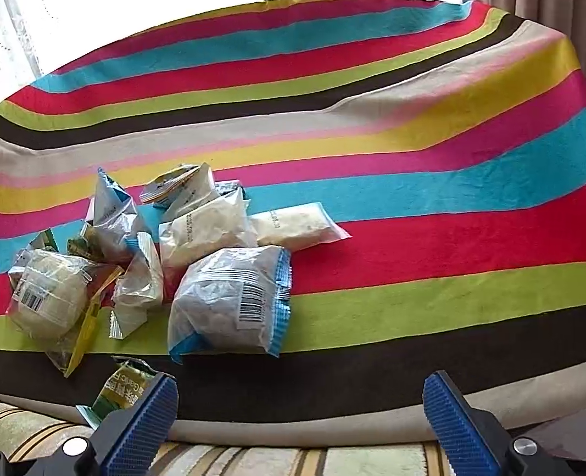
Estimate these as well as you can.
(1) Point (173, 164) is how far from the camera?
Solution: 39.1 centimeters
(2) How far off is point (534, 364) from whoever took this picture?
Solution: 16.2 centimeters
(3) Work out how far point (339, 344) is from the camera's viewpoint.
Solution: 19.6 centimeters
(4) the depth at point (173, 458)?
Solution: 14.6 centimeters
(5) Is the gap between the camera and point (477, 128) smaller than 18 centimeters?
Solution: no
